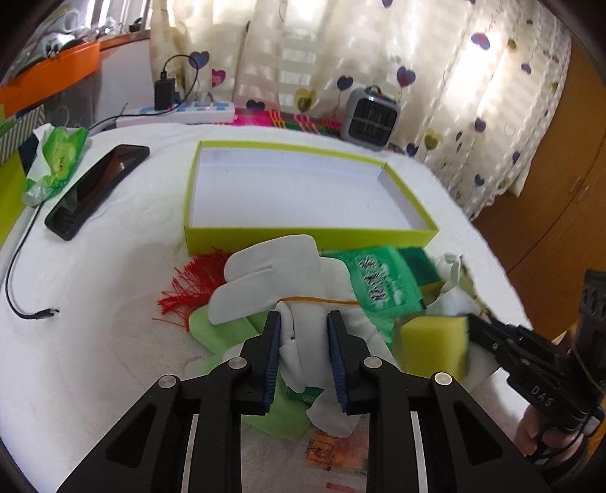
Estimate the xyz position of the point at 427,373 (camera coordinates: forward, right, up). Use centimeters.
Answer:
(13.0, 8.6, -8.0)

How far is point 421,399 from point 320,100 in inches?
23.78

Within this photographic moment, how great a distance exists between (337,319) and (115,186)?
0.901 ft

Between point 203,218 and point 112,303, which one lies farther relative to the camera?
point 203,218

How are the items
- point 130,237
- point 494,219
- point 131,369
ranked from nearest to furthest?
point 131,369 < point 130,237 < point 494,219

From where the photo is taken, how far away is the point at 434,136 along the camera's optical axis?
59.9 centimetres

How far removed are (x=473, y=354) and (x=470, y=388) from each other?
32 millimetres

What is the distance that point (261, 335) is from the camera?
9.8cm

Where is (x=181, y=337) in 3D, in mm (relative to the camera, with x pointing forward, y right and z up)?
(140, -84, -55)

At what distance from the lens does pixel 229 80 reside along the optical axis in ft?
1.304

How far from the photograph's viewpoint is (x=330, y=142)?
0.423 metres

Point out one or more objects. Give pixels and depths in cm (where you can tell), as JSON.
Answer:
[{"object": "green wipes pack", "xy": [54, 162]}, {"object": "loose cable", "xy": [45, 313]}, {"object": "grey heater", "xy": [371, 119], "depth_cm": 41.4}, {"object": "yellow-and-green sponge", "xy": [432, 345], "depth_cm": 12.9}, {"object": "empty lime-green box", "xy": [303, 196], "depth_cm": 26.1}, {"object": "green tissue pack", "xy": [383, 280], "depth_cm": 19.0}]

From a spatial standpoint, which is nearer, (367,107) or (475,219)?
(367,107)

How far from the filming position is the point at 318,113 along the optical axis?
517mm

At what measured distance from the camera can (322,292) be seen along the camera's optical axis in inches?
4.63

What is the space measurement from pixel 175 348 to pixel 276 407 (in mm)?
78

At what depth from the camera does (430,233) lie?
24.7cm

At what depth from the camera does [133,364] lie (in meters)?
0.115
